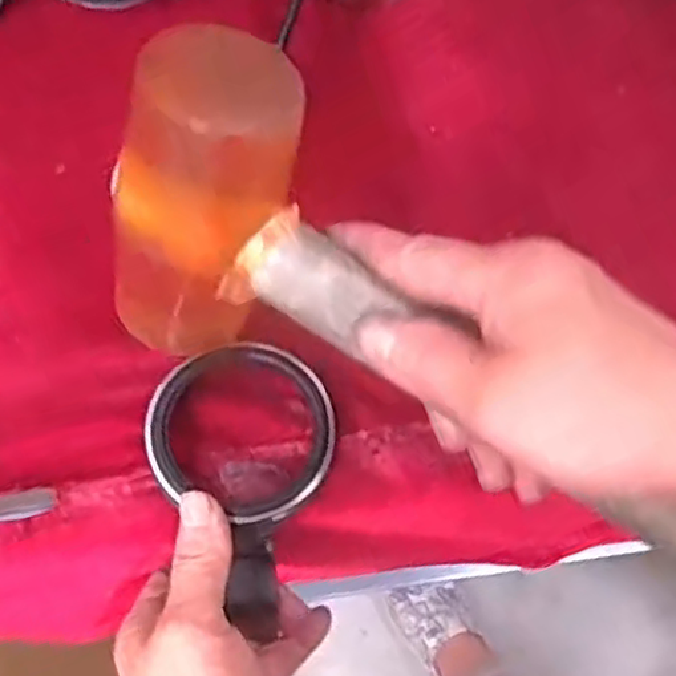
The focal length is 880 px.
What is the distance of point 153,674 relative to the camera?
0.274 metres

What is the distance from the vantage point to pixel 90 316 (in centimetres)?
36.2

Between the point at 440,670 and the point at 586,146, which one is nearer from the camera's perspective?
the point at 586,146

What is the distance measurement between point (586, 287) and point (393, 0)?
22.0 cm

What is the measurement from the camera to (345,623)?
101.8 cm

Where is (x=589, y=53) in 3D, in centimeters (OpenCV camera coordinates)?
(11.4, -12.8, 42.6)

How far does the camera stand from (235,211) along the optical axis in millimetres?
286

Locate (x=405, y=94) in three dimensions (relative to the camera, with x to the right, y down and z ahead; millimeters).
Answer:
(30, -108, 411)

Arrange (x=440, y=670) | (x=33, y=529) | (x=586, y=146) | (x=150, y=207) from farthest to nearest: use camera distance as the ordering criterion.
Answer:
(x=440, y=670), (x=586, y=146), (x=33, y=529), (x=150, y=207)

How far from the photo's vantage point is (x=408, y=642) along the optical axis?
994mm

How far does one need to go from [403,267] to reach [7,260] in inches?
7.19

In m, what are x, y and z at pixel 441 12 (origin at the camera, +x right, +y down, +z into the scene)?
(0.046, -0.145, 0.417)

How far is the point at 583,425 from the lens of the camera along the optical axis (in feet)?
0.756

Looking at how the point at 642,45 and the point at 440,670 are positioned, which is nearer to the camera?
the point at 642,45

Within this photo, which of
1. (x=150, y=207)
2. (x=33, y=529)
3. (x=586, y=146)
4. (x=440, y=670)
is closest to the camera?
(x=150, y=207)

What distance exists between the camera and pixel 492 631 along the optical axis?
1045 mm

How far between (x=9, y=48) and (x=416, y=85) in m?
0.182

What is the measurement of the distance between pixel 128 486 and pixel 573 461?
0.177 m

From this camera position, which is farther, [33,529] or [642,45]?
[642,45]

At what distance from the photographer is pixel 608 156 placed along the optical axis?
409 millimetres

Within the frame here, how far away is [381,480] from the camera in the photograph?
1.133ft

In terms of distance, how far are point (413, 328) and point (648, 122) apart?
0.677ft
